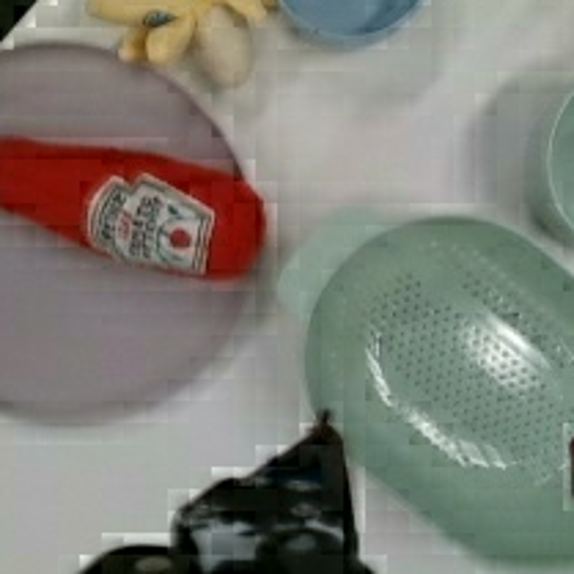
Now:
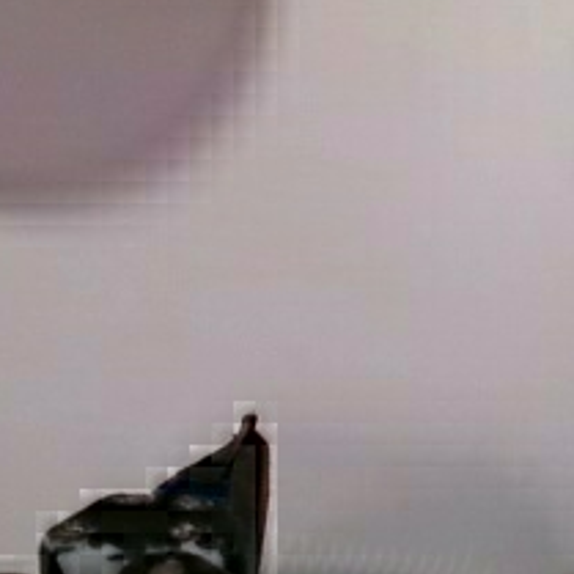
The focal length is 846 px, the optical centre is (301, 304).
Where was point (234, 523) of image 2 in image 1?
on the gripper
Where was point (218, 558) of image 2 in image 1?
on the gripper
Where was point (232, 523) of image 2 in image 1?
on the gripper
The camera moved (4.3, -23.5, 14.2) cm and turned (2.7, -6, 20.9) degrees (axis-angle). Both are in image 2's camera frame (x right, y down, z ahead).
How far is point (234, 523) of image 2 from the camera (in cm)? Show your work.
Same point in image 1: it moves with the camera, so can't triangulate
Depth by eye ≈ 11.7 cm
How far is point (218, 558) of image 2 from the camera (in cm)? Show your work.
Same point in image 1: it moves with the camera, so can't triangulate
Depth by eye ≈ 10.9 cm
